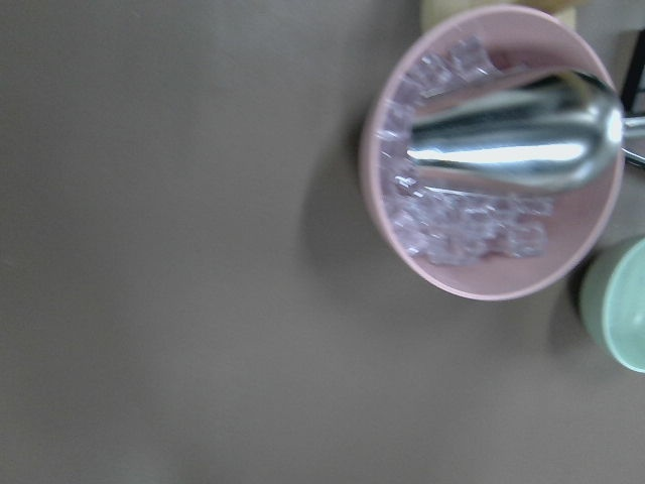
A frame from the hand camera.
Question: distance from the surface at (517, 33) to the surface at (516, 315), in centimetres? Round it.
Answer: 25 centimetres

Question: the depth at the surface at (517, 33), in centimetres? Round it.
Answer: 35 centimetres

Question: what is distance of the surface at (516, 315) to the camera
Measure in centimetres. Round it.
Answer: 45 centimetres

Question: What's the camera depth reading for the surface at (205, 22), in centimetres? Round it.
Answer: 34 centimetres

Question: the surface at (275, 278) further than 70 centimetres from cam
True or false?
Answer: false

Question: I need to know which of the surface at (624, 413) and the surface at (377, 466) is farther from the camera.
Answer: the surface at (624, 413)

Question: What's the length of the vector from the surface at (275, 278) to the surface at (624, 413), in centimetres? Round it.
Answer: 41 centimetres

